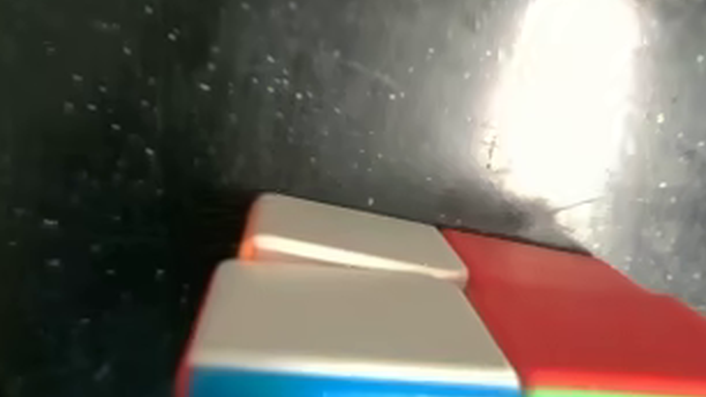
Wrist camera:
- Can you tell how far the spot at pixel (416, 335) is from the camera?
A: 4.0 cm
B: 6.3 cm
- B
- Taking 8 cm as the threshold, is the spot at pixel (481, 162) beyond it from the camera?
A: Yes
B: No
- A
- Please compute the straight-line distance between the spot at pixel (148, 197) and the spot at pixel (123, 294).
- 1.4 cm
